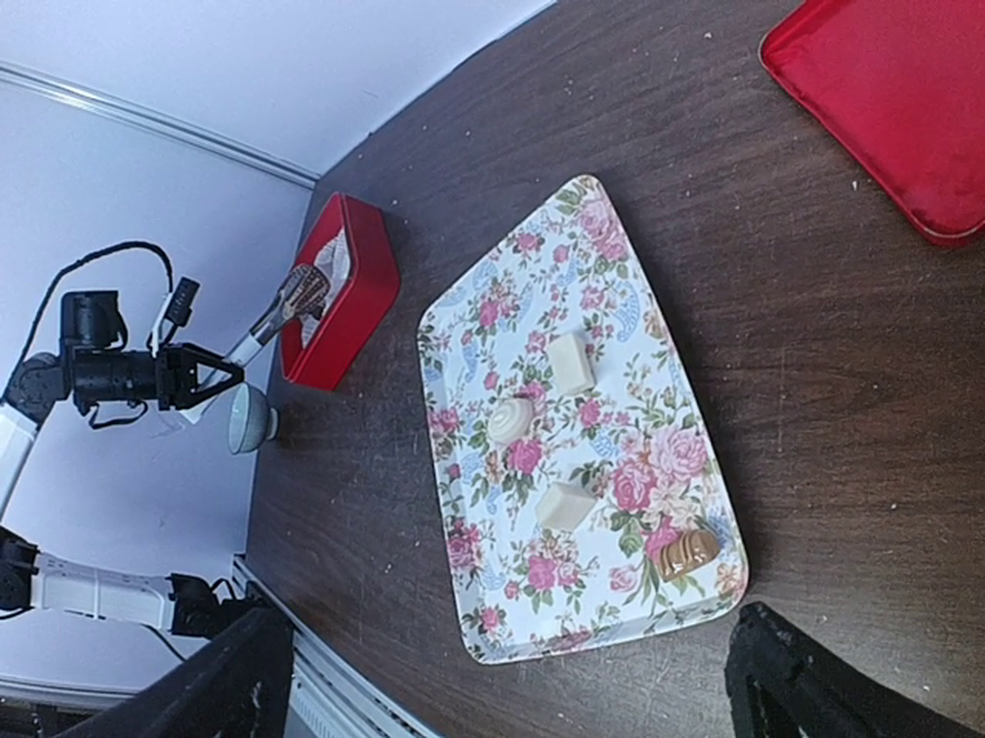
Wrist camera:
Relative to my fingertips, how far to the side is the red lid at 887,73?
21.4 centimetres to the right
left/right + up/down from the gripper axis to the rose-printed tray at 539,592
2.3 centimetres to the right, 17.1 centimetres down
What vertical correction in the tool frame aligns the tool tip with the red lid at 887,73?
15.6 centimetres up
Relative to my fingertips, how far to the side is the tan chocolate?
9.1 centimetres to the right
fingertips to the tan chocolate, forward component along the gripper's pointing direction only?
11.1 centimetres
